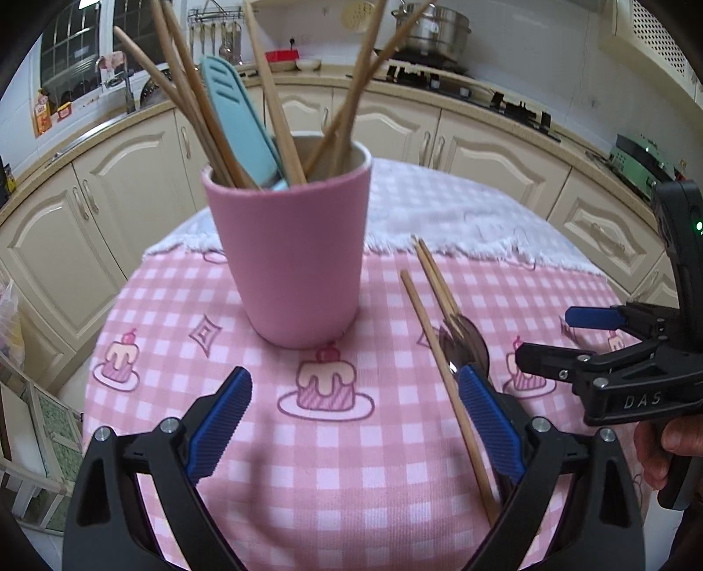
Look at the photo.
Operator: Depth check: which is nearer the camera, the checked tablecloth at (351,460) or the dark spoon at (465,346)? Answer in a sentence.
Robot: It looks like the checked tablecloth is nearer.
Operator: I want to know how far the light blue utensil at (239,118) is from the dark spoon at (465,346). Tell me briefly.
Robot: Close to 199 millimeters.
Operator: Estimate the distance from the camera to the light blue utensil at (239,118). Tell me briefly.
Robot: Close to 116 millimeters.
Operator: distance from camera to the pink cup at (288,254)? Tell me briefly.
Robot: Close to 109 millimeters.
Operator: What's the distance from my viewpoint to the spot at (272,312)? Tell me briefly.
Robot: About 141 millimeters from the camera.
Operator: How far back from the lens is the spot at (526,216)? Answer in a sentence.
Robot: The depth is 313 millimeters.
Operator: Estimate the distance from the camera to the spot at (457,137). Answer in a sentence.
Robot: The camera is 651 millimeters from the spot at (457,137).
